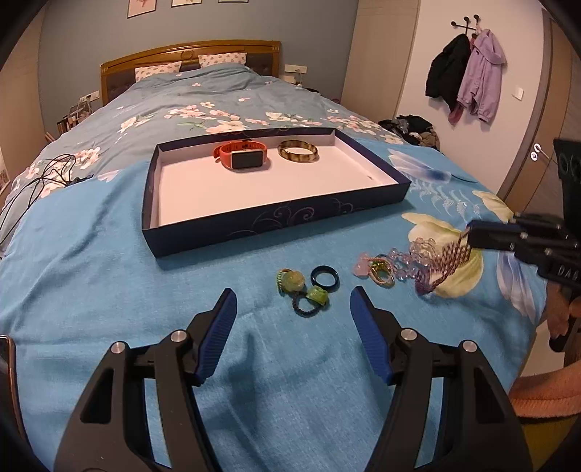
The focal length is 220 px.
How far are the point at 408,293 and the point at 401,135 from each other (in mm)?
1684

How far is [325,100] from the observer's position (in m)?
1.131

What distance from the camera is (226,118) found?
601 millimetres

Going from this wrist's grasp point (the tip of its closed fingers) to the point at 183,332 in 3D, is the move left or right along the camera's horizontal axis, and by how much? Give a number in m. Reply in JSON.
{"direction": "left", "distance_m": 0.042}

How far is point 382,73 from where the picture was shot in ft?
5.435

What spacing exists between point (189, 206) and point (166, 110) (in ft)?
2.187

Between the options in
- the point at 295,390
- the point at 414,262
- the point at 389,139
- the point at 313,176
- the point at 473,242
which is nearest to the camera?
the point at 295,390

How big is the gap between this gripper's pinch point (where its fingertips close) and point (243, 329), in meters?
0.043

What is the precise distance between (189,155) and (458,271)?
0.375 metres

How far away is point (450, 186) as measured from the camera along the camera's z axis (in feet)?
1.144

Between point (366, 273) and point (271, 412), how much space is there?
0.129 metres

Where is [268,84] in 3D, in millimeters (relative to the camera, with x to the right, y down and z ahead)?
(-184, -1139, 1426)

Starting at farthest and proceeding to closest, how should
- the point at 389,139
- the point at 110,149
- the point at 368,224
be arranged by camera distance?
1. the point at 389,139
2. the point at 110,149
3. the point at 368,224

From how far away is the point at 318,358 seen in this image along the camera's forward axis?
4.96 inches

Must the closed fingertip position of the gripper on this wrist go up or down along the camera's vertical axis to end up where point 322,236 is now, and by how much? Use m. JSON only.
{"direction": "up", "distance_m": 0.032}

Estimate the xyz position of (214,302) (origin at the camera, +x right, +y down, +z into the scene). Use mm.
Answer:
(-55, 48, 146)

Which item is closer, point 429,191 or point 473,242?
point 473,242

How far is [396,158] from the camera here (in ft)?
1.275

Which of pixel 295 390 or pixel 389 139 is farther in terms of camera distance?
pixel 389 139

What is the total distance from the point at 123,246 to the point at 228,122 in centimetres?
51.5

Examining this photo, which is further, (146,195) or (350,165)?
(350,165)

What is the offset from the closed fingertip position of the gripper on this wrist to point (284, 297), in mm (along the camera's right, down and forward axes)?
(-6, 11, 26)

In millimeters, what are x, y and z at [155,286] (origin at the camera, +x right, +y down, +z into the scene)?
(-106, 40, 145)

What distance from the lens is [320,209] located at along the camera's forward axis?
213mm

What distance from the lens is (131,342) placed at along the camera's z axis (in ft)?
0.357

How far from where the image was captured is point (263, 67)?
1.727m

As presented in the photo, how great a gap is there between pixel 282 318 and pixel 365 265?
82 millimetres
